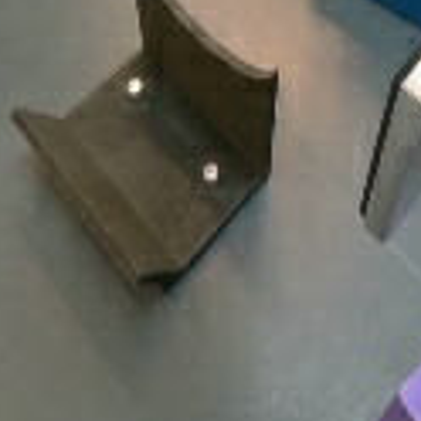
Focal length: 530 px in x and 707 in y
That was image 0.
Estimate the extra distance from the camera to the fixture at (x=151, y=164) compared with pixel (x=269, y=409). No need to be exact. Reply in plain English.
I'd say 56mm.

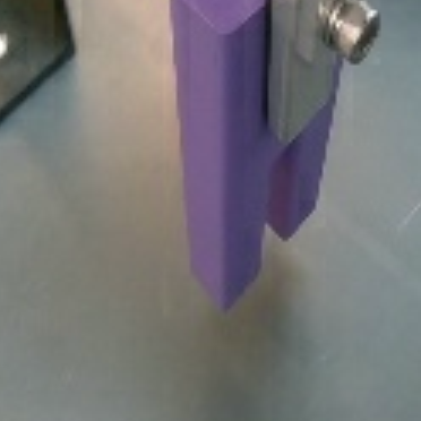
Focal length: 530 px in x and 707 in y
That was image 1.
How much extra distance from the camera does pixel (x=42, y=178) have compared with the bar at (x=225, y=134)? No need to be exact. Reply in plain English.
Something like 118mm.

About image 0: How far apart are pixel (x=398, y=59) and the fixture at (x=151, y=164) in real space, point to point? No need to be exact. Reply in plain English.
190mm

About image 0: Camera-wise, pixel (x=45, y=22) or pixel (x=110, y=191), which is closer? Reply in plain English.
That would be pixel (x=110, y=191).

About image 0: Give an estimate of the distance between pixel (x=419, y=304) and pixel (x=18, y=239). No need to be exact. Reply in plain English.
approx 240mm

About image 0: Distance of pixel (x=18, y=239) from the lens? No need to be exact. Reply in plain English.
Pixel (x=18, y=239) sits about 328mm away.

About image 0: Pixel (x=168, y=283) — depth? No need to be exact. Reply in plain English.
Looks like 313mm.

